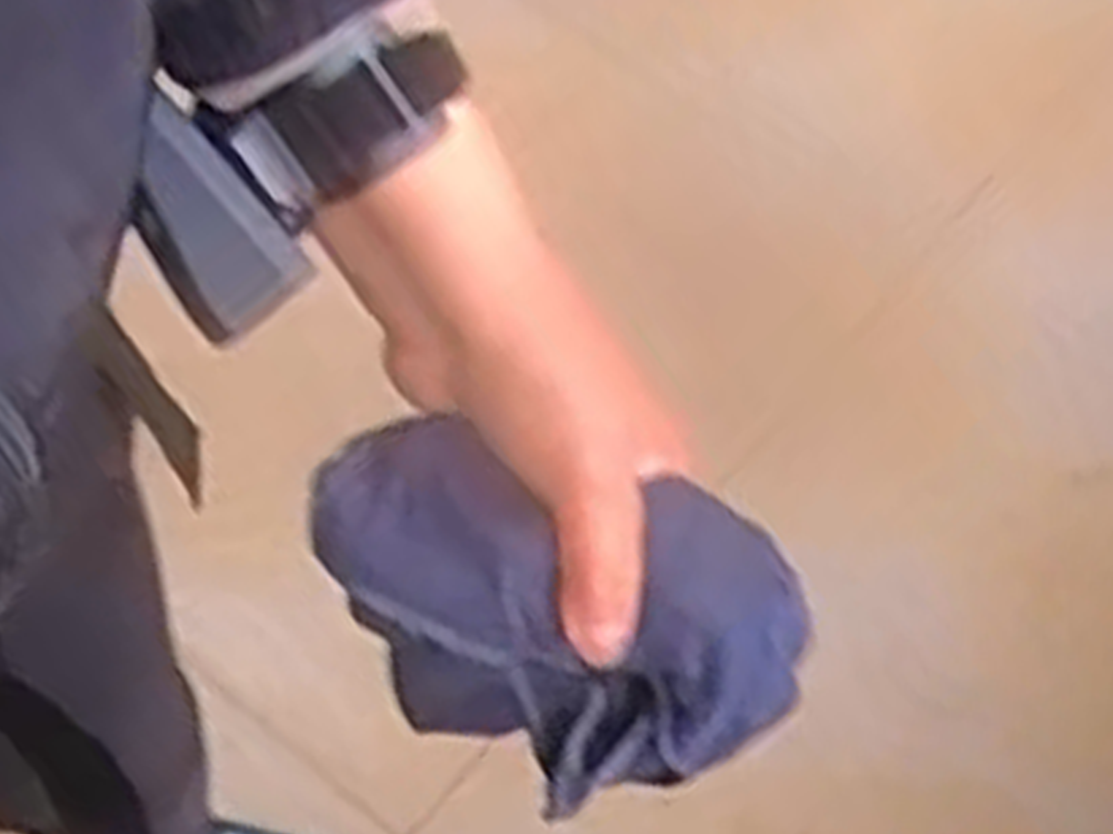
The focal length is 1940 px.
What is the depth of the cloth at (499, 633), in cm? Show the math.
Opposite edges: (354, 617), (812, 617)
True span ≈ 13.6 cm
Span in pixels = 812 - 354 = 458 px
Distance = focal length × true span / span in pixels = 1940 × 13.6 / 458 = 57.6 cm
